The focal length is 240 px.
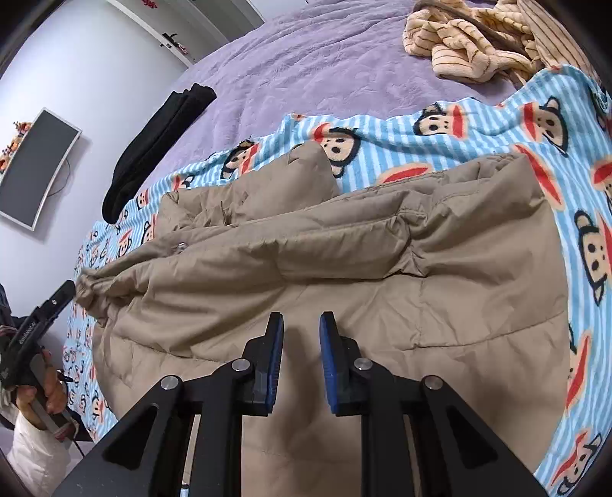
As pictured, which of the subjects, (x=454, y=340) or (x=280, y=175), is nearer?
(x=454, y=340)

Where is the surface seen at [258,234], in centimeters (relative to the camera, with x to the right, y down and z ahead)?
(-2.6, -1.7, 14.8)

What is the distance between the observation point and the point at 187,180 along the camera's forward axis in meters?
0.36

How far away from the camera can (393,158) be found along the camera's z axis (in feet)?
0.72

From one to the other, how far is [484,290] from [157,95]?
229.3 centimetres

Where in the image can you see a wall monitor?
[34,168]

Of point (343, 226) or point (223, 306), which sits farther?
point (223, 306)

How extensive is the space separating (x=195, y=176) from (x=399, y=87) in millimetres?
357

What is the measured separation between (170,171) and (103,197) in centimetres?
56.9

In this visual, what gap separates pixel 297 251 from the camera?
134 mm

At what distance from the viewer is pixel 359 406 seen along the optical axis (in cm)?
6.2

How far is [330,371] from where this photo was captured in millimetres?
76

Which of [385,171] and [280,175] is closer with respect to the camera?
[280,175]

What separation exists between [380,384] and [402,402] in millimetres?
10

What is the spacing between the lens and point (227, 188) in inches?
9.59

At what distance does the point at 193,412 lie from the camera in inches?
2.37

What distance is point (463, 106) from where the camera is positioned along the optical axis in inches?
7.01

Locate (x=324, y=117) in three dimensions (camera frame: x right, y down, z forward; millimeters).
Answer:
(34, -194, 274)
